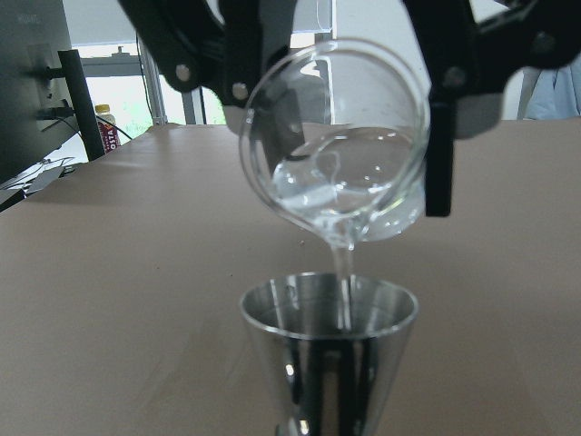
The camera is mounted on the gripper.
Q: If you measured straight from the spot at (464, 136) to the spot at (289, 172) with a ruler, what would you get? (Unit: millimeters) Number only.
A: 50
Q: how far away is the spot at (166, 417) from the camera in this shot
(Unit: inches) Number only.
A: 12
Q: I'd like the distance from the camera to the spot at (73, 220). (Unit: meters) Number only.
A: 0.66
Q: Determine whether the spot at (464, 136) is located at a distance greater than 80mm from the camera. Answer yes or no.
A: yes
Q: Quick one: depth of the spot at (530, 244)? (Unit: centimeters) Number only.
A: 52
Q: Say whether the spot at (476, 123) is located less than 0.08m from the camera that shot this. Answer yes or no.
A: no
